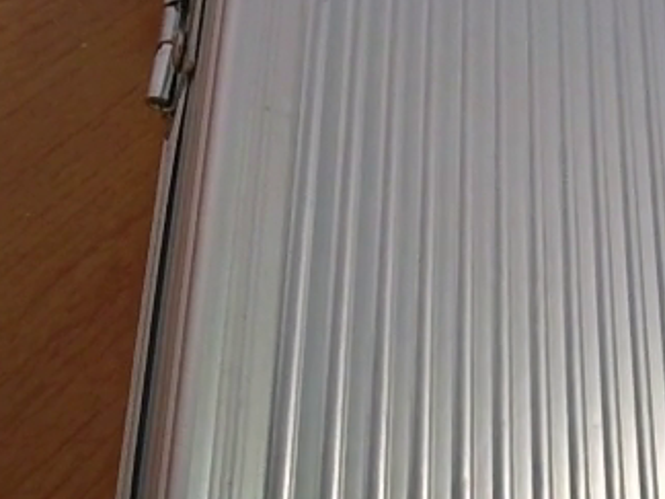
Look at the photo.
point (583, 161) distance from lens	0.101 m
distance between point (235, 426) and point (540, 202)	0.046 m
viewer distance to point (85, 389)	0.131 m
point (341, 72) depth estimate	0.094 m
Distance (point (341, 72), point (653, 83))	0.047 m
depth to point (653, 83)	0.110 m
depth margin point (540, 202) over point (235, 426)	0.021 m
point (64, 424) depth value	0.128 m
